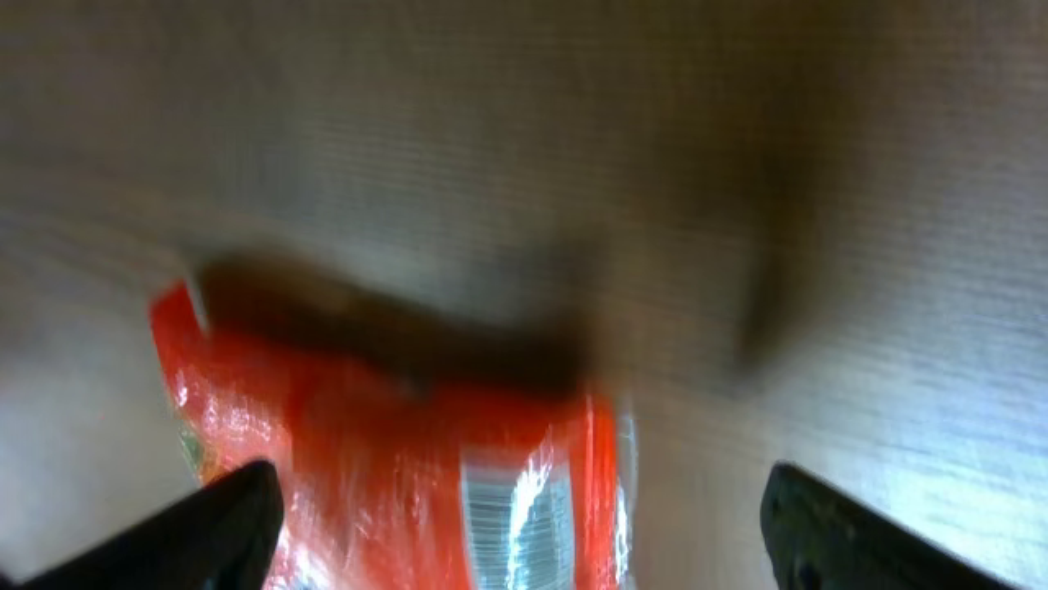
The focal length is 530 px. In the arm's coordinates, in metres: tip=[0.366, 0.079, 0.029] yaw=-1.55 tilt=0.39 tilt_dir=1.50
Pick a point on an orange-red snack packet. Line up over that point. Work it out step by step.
Orange-red snack packet: pixel (452, 492)
Where the gripper would land: (580, 382)
Offset right in the image: about -0.025 m
Offset up in the image: about -0.024 m
Image right, in the arm's axes = (cos(yaw), sin(yaw)) = (cos(-1.55), sin(-1.55)) = (0.021, -1.000)
Image up, in the arm's axes = (-sin(yaw), cos(yaw)) = (1.000, 0.021)
Move = offset right * image right + offset up * image up = -0.025 * (0.021, -1.000) + (-0.024) * (1.000, 0.021) = (-0.025, 0.024) m
Goal = tip + move = (0.366, 0.079) + (-0.025, 0.024) = (0.341, 0.103) m
Distance to move = sqrt((-0.025)^2 + 0.024^2) = 0.035 m
Lined up already (within 0.02 m)? 0.035 >= 0.02, so no
